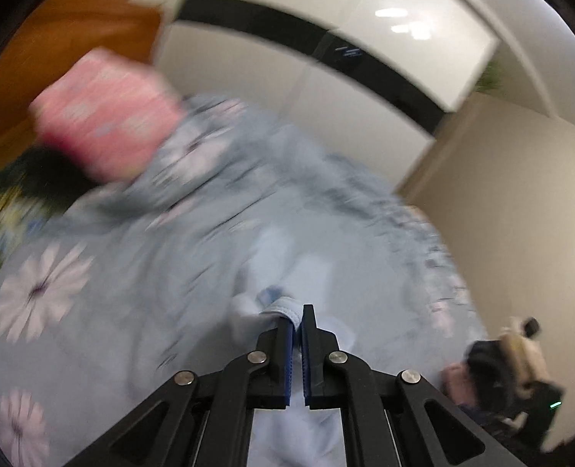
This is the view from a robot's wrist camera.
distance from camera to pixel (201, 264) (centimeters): 43.2
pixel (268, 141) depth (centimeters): 77.7
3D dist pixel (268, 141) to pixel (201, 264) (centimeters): 52.2
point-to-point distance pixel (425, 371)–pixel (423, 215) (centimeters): 295.3
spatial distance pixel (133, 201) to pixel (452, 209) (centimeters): 310.6
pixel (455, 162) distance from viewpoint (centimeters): 256.9
